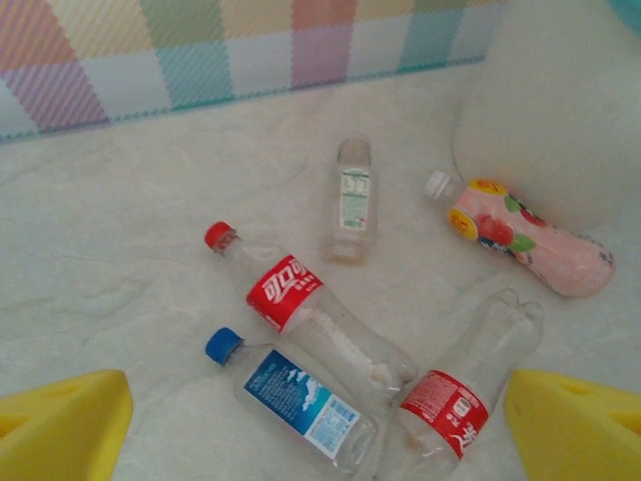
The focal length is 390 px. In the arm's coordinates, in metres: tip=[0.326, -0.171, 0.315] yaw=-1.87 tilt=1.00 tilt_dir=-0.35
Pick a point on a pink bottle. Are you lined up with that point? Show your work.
Pink bottle: pixel (486, 214)
Where the gripper would land, going straight down: (288, 453)
Offset right in the picture ≈ 0.201 m
Offset up in the picture ≈ 0.221 m
Picture right, in the arm's axes = (cos(yaw), sin(yaw)) = (cos(-1.87), sin(-1.87)) = (-0.295, -0.956)
Picture up, in the arm's axes = (-sin(yaw), cos(yaw)) = (0.956, -0.295)
Move = offset right * picture right + offset up * picture up = 0.201 * (-0.295, -0.956) + 0.221 * (0.956, -0.295) = (0.152, -0.257) m
Goal = tip + move = (0.326, -0.171) + (0.152, -0.257) = (0.478, -0.428) m
Distance to move = sqrt(0.152^2 + (-0.257)^2) = 0.299 m
Lined up (within 0.02 m)? 0.299 >= 0.02, so no
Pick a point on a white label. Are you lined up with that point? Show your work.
White label: pixel (355, 179)
Where the gripper would land, going straight down: (288, 453)
Offset right in the picture ≈ 0.062 m
Offset up in the picture ≈ 0.258 m
Picture right, in the arm's axes = (cos(yaw), sin(yaw)) = (cos(-1.87), sin(-1.87)) = (-0.295, -0.956)
Picture up, in the arm's axes = (-sin(yaw), cos(yaw)) = (0.956, -0.295)
Move = offset right * picture right + offset up * picture up = 0.062 * (-0.295, -0.956) + 0.258 * (0.956, -0.295) = (0.228, -0.135) m
Goal = tip + move = (0.326, -0.171) + (0.228, -0.135) = (0.554, -0.306) m
Distance to move = sqrt(0.228^2 + (-0.135)^2) = 0.265 m
Lined up (within 0.02 m)? 0.265 >= 0.02, so no
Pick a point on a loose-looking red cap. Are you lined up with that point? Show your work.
Loose-looking red cap: pixel (221, 227)
Where the gripper would land, going straight down: (288, 453)
Offset right in the picture ≈ -0.075 m
Offset up in the picture ≈ 0.203 m
Picture right, in the arm's axes = (cos(yaw), sin(yaw)) = (cos(-1.87), sin(-1.87)) = (-0.295, -0.956)
Picture up, in the arm's axes = (-sin(yaw), cos(yaw)) = (0.956, -0.295)
Move = offset right * picture right + offset up * picture up = -0.075 * (-0.295, -0.956) + 0.203 * (0.956, -0.295) = (0.216, 0.012) m
Goal = tip + move = (0.326, -0.171) + (0.216, 0.012) = (0.542, -0.159) m
Distance to move = sqrt(0.216^2 + 0.012^2) = 0.216 m
Lined up (within 0.02 m)? 0.216 >= 0.02, so no
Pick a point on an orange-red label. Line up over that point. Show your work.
Orange-red label: pixel (439, 400)
Where the gripper would land, going straight down: (288, 453)
Offset right in the picture ≈ 0.121 m
Offset up in the picture ≈ 0.036 m
Picture right, in the arm's axes = (cos(yaw), sin(yaw)) = (cos(-1.87), sin(-1.87)) = (-0.295, -0.956)
Picture up, in the arm's axes = (-sin(yaw), cos(yaw)) = (0.956, -0.295)
Move = offset right * picture right + offset up * picture up = 0.121 * (-0.295, -0.956) + 0.036 * (0.956, -0.295) = (-0.001, -0.126) m
Goal = tip + move = (0.326, -0.171) + (-0.001, -0.126) = (0.325, -0.297) m
Distance to move = sqrt((-0.001)^2 + (-0.126)^2) = 0.126 m
Already lined up (within 0.02 m)? 0.126 >= 0.02, so no
